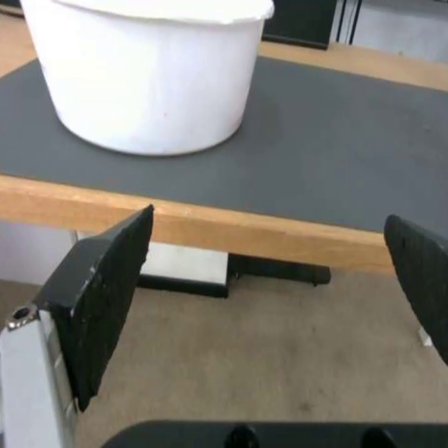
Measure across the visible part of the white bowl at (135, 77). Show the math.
True span ≈ 18.3 cm
Opposite edges: (43, 77), (252, 77)
Apparent span = 252 - 43 = 209 px
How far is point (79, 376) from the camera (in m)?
0.08
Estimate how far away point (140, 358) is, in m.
1.02
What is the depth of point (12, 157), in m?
0.24
